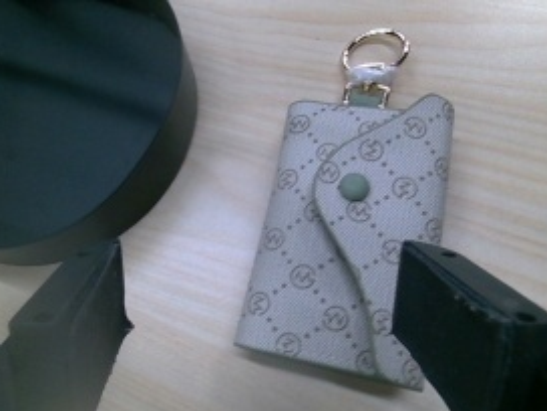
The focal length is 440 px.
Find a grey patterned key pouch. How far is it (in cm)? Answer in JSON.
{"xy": [358, 192], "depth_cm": 15.2}
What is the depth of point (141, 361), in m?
0.178
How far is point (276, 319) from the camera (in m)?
0.154
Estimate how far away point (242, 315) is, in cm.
16.1
